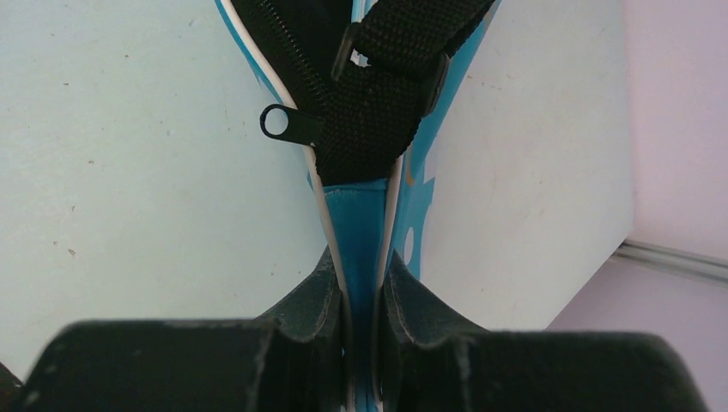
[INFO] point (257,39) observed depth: 9.7 cm
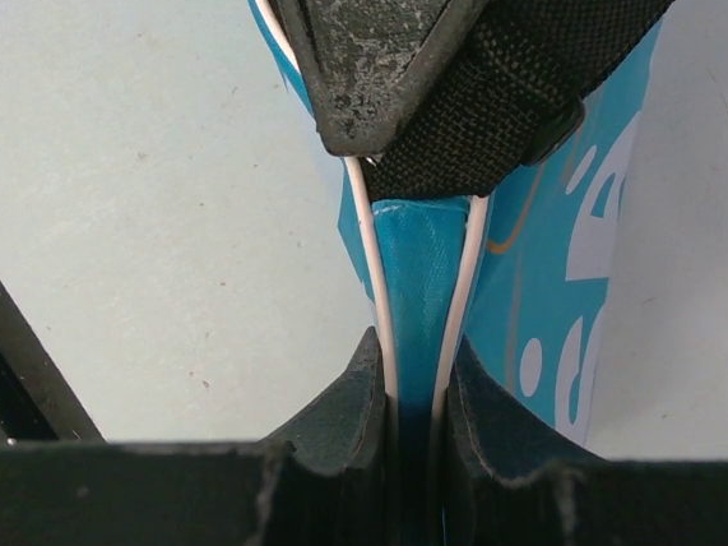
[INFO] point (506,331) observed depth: 17.1 cm
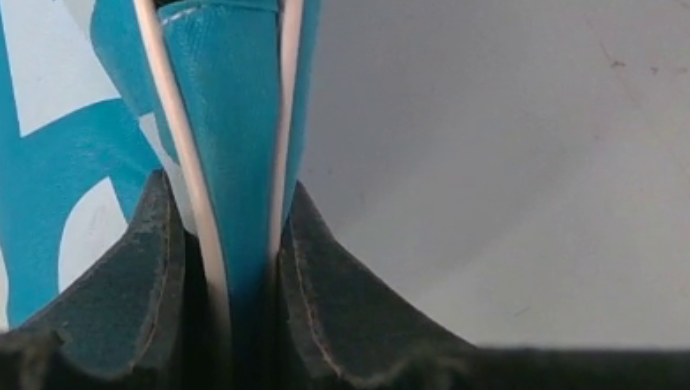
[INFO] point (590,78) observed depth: 37.3 cm
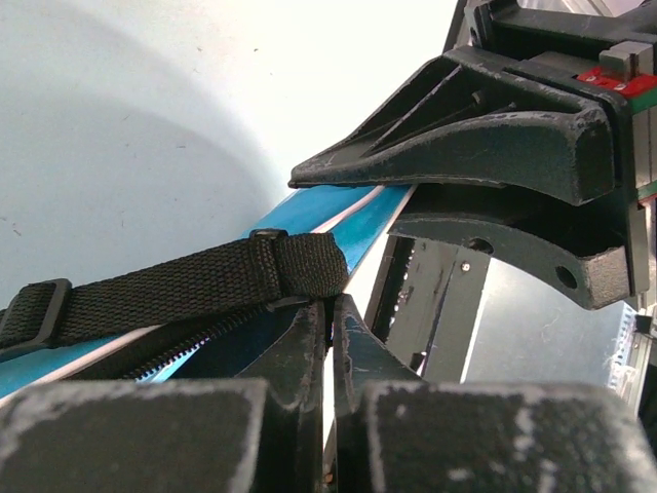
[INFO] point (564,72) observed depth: 11.5 cm
